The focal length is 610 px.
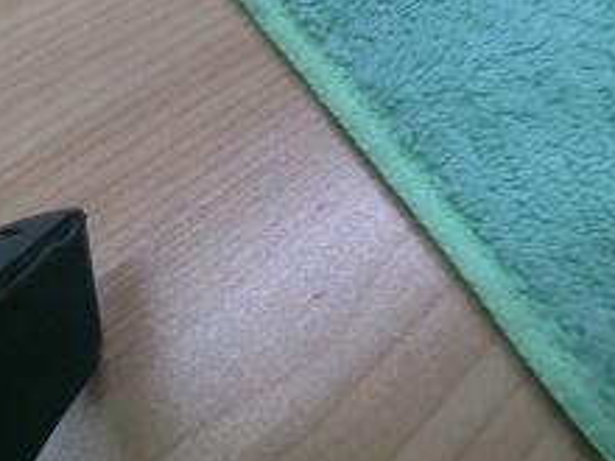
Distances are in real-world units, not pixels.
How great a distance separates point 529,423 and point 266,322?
45 mm

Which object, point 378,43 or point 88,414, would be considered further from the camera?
point 378,43

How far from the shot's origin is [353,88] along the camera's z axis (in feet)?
0.38

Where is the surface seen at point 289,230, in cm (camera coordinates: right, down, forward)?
(-0.3, 0.0, 10.6)

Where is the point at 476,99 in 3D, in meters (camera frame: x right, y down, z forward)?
(0.032, -0.025, 0.113)

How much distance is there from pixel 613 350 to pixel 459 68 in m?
0.06

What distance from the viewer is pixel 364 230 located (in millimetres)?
105

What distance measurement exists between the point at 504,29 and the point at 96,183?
83 millimetres

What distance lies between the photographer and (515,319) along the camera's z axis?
0.324 ft

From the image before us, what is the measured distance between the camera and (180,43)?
4.69 inches

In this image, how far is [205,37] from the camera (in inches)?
4.70

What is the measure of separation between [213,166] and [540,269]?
6.0cm

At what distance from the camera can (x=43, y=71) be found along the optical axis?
0.387 ft

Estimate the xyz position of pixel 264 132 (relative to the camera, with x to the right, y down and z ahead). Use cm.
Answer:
(-0.8, -1.8, 11.2)

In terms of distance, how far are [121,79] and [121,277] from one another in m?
0.04

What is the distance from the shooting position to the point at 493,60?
0.12 m

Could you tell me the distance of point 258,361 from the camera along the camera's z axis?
0.10 metres

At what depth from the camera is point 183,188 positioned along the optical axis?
109 mm

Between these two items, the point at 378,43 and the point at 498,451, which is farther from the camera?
the point at 378,43
